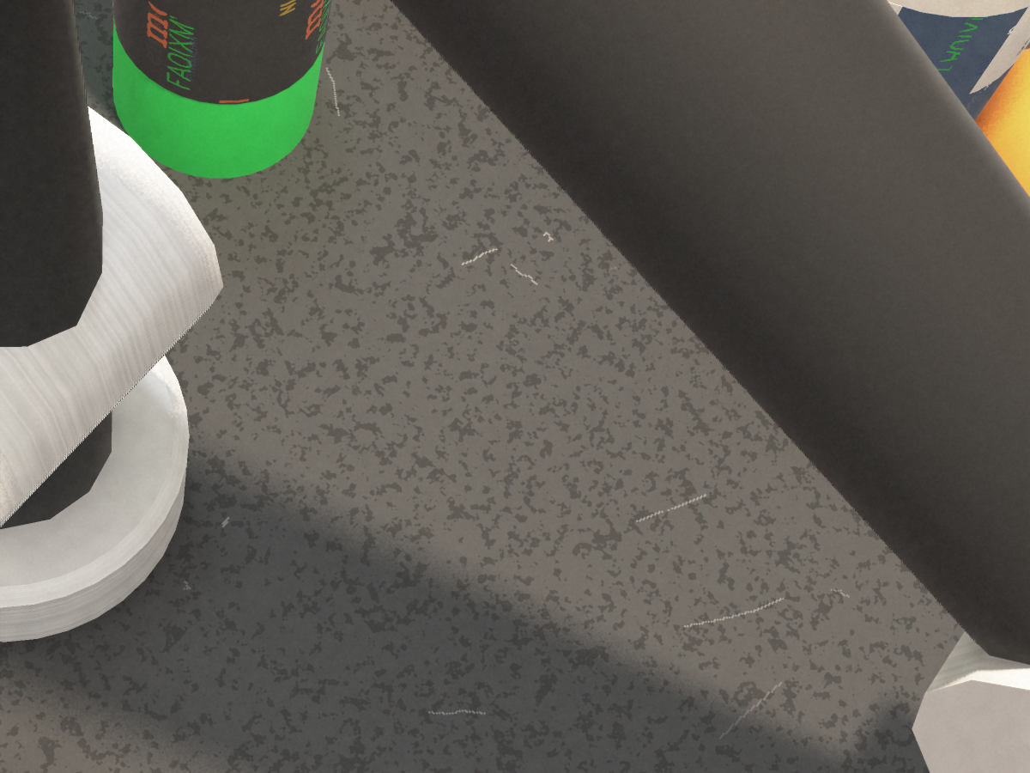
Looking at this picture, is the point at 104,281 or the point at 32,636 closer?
the point at 104,281

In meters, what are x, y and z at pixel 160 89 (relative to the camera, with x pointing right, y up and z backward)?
(-0.098, 0.082, -0.567)

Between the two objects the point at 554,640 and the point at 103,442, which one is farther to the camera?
the point at 554,640

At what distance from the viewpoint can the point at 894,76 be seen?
0.289 metres

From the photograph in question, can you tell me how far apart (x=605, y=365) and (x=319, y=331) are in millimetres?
84

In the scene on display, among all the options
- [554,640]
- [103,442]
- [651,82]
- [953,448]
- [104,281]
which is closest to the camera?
[651,82]

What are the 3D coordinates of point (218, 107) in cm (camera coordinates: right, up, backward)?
(-8.2, 7.7, -56.8)

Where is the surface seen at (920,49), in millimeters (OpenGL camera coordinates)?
(60, 50, -303)

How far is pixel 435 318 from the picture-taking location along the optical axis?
0.595m

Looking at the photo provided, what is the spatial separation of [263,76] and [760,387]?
27.8 centimetres

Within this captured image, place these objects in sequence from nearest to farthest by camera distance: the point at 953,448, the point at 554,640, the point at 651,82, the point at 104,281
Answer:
1. the point at 651,82
2. the point at 953,448
3. the point at 104,281
4. the point at 554,640

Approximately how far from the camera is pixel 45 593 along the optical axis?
506mm

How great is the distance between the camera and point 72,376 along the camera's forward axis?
438mm

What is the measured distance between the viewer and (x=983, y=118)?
23.54 inches

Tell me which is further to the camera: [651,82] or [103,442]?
[103,442]

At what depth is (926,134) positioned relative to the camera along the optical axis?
0.962 feet

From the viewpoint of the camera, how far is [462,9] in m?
0.266

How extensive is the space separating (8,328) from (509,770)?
19.6 centimetres

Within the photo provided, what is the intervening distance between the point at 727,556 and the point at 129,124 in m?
0.214

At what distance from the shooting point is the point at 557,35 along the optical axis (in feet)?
0.873

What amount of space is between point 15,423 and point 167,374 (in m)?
0.108

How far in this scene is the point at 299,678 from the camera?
1.778ft

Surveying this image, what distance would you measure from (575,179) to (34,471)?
0.195 metres
